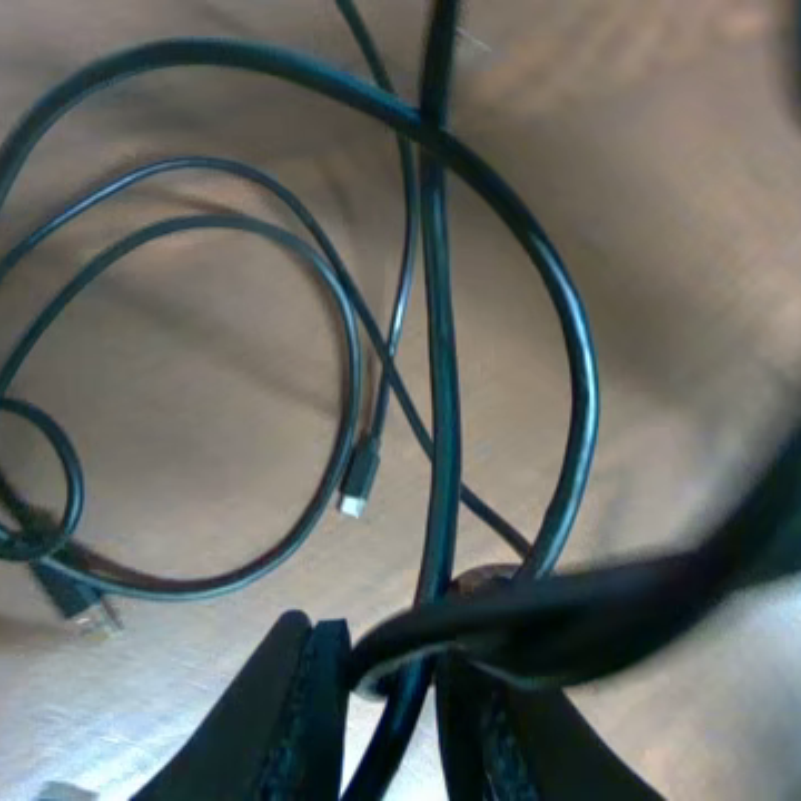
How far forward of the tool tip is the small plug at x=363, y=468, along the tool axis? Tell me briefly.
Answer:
Around 17.7cm to go.
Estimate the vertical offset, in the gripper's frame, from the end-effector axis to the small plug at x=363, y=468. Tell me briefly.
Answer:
It's 7.9cm down.
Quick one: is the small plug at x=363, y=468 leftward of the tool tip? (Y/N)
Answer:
Y
